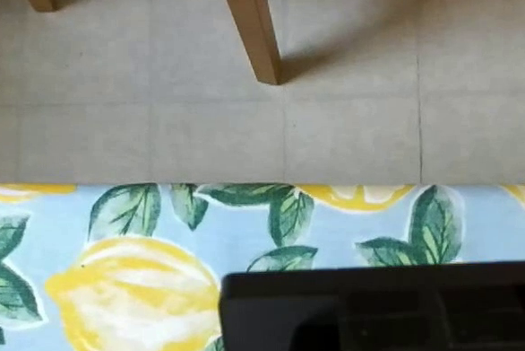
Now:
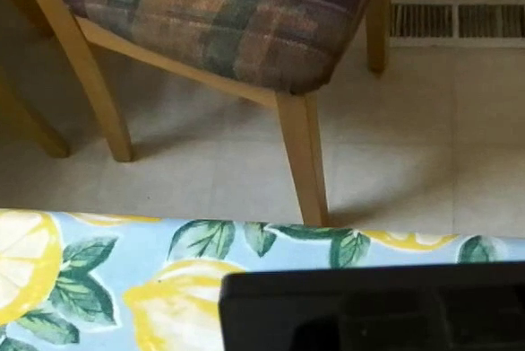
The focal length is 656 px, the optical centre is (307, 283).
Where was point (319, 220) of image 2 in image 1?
[272, 71]
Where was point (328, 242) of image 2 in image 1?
[266, 207]
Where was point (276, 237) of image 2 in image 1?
[208, 204]
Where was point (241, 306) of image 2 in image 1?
moved
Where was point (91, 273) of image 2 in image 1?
[5, 261]
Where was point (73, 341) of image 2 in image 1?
out of view
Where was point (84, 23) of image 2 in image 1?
out of view
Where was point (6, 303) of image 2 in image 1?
out of view
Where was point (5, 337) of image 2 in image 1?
out of view
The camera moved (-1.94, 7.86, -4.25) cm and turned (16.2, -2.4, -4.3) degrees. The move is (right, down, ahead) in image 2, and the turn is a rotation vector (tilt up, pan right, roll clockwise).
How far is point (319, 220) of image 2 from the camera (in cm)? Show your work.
Same point in image 1: (272, 71)
Lens distortion: small
Corrected for the turn = (272, 71) rotated by (-16.2, 2.4, 4.3) degrees = (309, 262)
Disparity in y = 262 - 220 = 42 px
Pixels from centre = 262 - 283 = -21 px
Depth = (focal length · move down - pixels from centre · move ahead) / disparity = (656 · 7.86 - (-21) · (-4.25)) / 42 = (5156.16 - 89.25) / 42 = 5066.91 / 42 = 120.6 cm
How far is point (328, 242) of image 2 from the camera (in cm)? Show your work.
Same point in image 1: (266, 207)
Lens distortion: small
Corrected for the turn = (266, 207) rotated by (-16.2, 2.4, 4.3) degrees = (292, 392)
Disparity in y = 392 - 242 = 150 px
Pixels from centre = 392 - 283 = 109 px
Depth = (focal length · move down - pixels from centre · move ahead) / disparity = (656 · 7.86 - 109 · (-4.25)) / 150 = (5156.16 - (-463.25)) / 150 = 5619.41 / 150 = 37.5 cm
